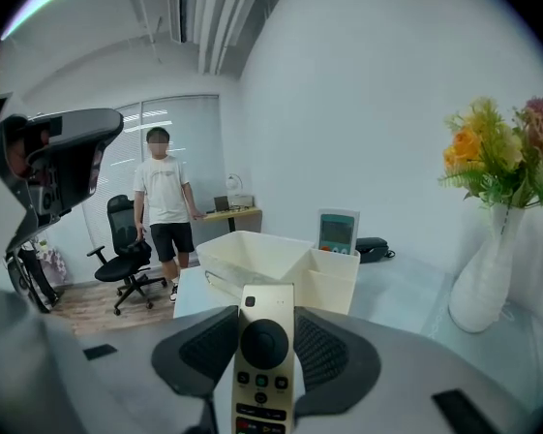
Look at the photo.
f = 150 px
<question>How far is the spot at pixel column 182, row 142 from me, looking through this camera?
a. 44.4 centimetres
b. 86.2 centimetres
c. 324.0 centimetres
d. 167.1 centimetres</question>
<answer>d</answer>
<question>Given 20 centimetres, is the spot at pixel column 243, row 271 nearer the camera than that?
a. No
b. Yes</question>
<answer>b</answer>
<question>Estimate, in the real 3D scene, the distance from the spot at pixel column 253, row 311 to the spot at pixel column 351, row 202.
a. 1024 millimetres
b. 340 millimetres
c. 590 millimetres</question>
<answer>c</answer>
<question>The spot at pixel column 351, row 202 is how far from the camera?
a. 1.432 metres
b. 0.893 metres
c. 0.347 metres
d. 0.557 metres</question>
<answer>d</answer>
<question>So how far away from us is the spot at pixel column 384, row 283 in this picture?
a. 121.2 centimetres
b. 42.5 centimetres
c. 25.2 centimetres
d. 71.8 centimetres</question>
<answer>c</answer>
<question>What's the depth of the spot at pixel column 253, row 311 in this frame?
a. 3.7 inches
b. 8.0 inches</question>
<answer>a</answer>
